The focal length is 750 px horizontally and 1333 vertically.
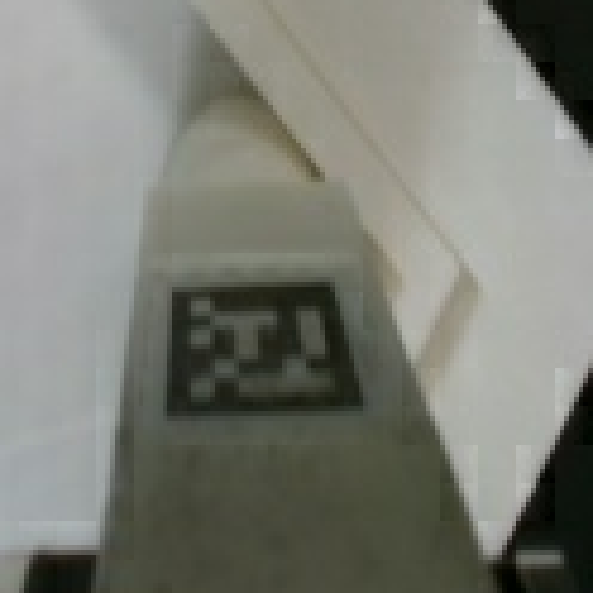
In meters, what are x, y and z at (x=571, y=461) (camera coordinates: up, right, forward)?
(-0.019, 0.058, 0.169)

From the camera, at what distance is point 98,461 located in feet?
0.502

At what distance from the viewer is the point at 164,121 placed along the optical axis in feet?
0.466

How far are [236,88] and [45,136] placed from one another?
1.46 inches

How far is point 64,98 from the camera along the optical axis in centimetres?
13.9

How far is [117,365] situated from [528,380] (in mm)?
77

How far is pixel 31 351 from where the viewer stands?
0.482 feet

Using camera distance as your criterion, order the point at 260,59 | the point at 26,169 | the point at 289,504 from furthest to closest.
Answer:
the point at 26,169 → the point at 260,59 → the point at 289,504

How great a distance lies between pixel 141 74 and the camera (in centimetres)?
14.0

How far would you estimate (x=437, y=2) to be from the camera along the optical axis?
120mm

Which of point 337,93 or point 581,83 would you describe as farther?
point 581,83

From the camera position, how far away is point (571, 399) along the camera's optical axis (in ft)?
0.449

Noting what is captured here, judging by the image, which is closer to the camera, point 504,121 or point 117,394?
point 504,121

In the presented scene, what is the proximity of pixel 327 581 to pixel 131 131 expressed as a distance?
0.091 meters

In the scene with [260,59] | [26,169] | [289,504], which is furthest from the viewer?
[26,169]

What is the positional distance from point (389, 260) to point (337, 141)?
0.015 m

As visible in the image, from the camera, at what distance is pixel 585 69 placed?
0.153m

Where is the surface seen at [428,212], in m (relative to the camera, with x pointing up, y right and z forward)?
(0.008, 0.022, 0.127)

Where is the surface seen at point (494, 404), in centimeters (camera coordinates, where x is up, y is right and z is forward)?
(-1.0, 3.4, 13.5)

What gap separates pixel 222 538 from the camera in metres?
0.065

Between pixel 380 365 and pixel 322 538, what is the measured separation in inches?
0.77

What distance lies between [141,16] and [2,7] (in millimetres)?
26

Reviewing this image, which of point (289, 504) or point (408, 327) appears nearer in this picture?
point (289, 504)
